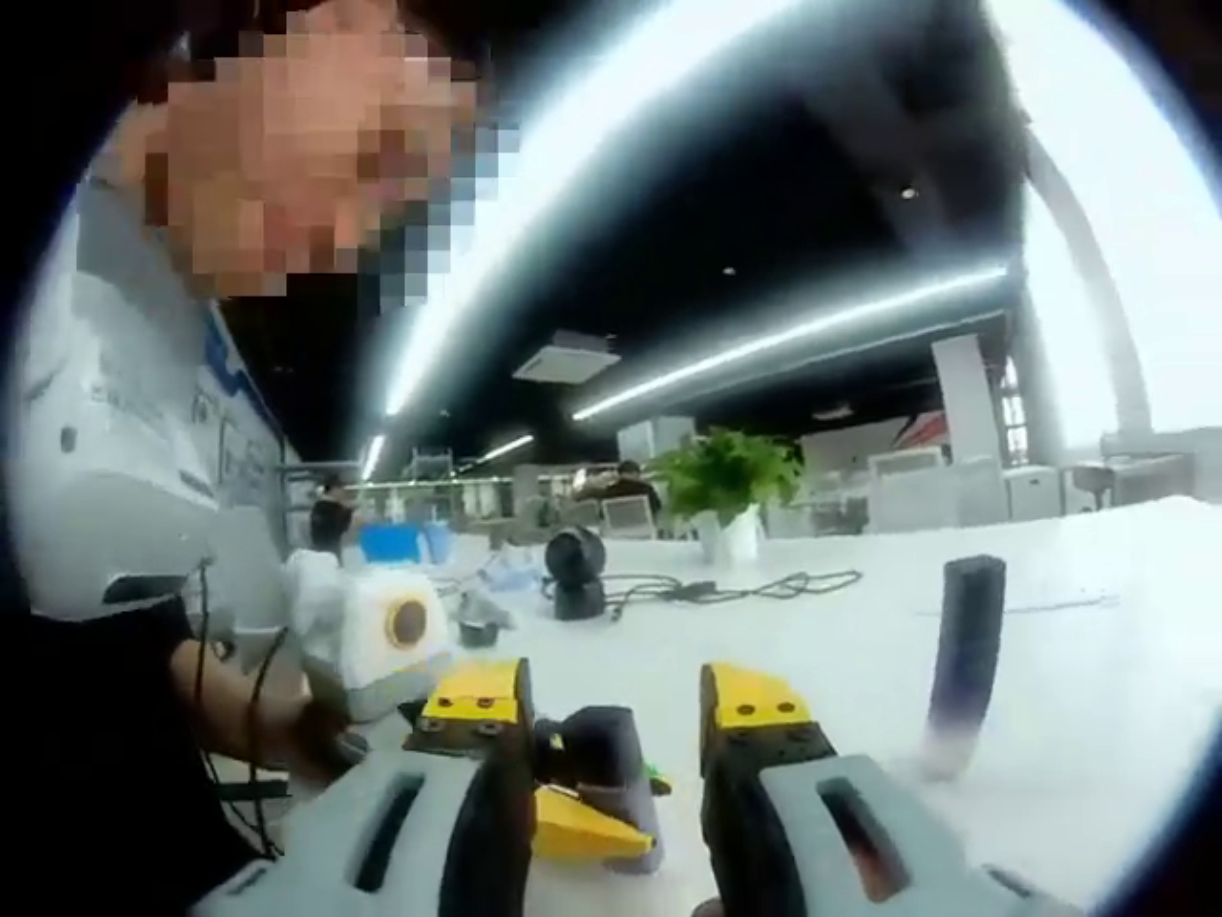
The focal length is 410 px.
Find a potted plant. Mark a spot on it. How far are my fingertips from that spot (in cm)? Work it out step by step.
Where the fingertips would meet: at (665, 636), depth ≈ 12.8 cm
Potted plant: at (728, 472), depth ≈ 86.9 cm
Ahead = object depth − fingertip depth = 86.9 − 12.8 = 74.1 cm
Right of the fingertips ≈ 19.9 cm
Down from the fingertips ≈ -5.0 cm
Distance = √(ahead² + right² + down²) = √(74.1² + 19.9² + (-5.0)²) = 76.9 cm
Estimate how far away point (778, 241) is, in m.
2.617
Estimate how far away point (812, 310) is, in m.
3.585
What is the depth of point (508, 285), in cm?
302.8
